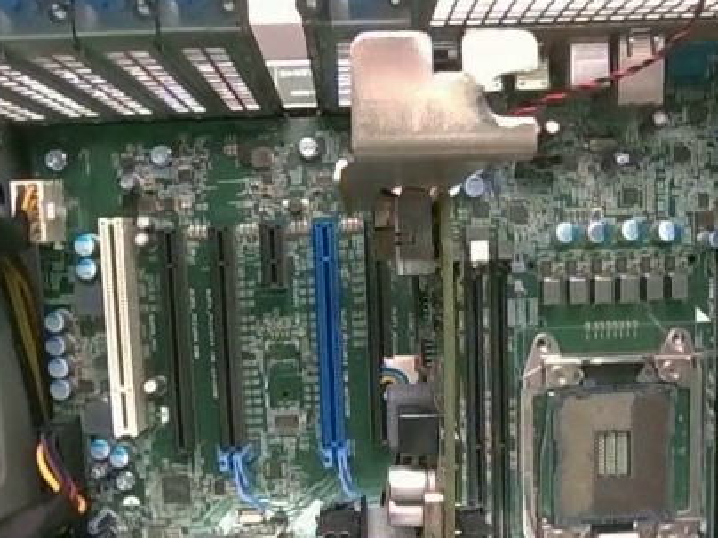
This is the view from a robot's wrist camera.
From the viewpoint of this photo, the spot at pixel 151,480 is 0.283 m away.
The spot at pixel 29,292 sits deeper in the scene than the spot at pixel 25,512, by 0.041 m.
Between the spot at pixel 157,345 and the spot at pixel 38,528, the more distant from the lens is the spot at pixel 157,345.
